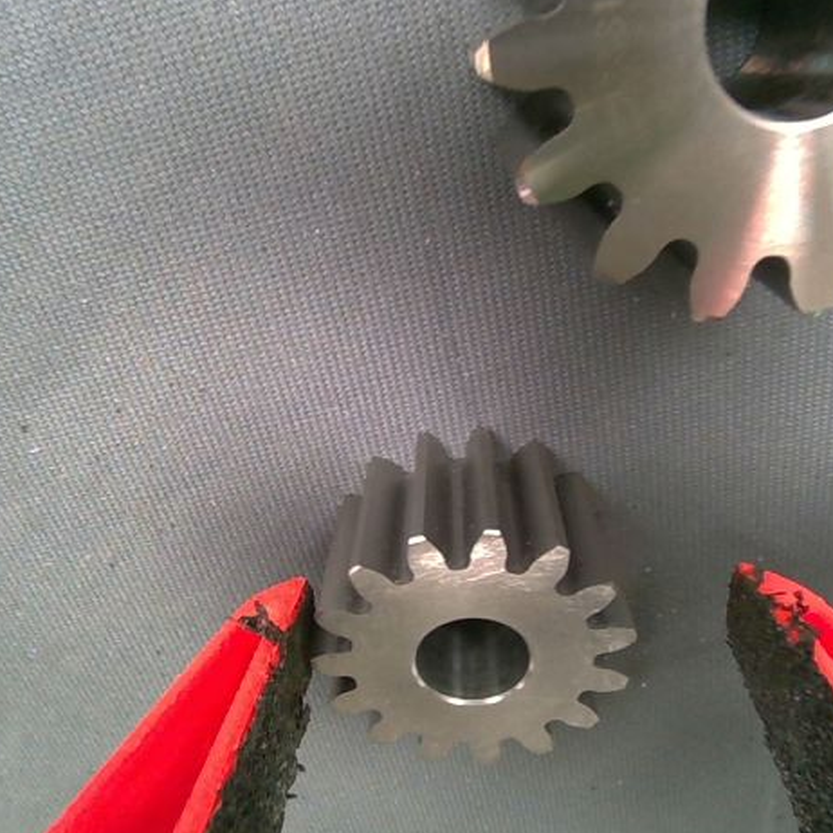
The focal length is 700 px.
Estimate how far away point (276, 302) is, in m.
0.094
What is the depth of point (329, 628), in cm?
8.3
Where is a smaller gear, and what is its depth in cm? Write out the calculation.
Position in the image: (478, 633)
Endpoints: (328, 566), (633, 632)
Apparent size = sqrt((633 - 328)**2 + (632 - 566)**2) = 312 px
True size ~ 3.9 cm
Depth = focal length * true size / apparent size = 700 * 3.9 / 312 = 8.8 cm
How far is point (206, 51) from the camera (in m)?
0.079
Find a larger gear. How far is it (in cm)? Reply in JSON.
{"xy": [741, 145], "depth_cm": 5.8}
